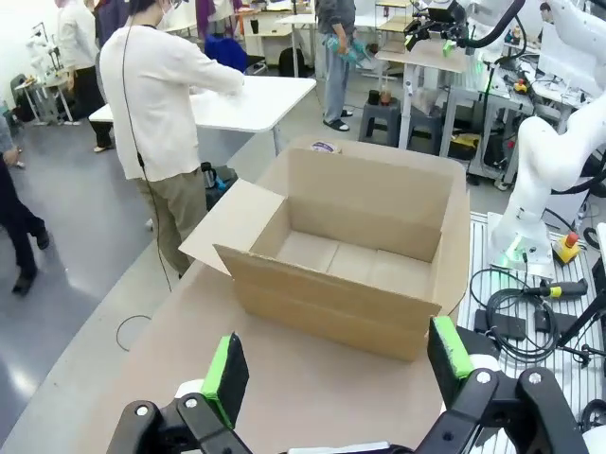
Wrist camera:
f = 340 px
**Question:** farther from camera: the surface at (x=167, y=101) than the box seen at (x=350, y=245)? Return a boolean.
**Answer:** true

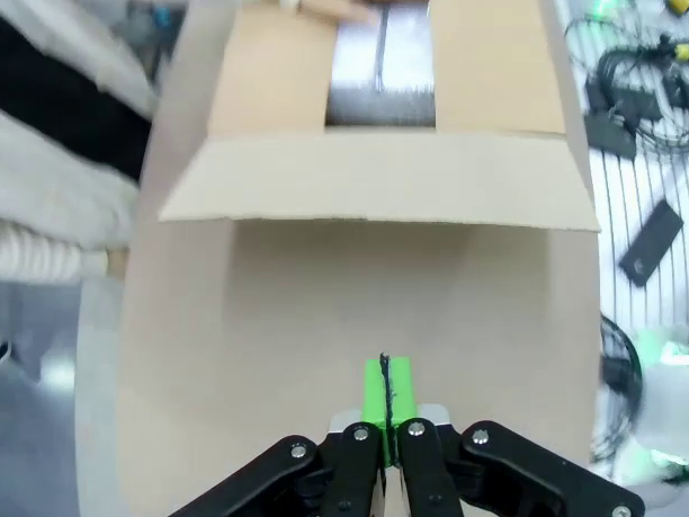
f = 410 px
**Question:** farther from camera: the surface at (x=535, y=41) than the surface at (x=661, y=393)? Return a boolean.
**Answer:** false

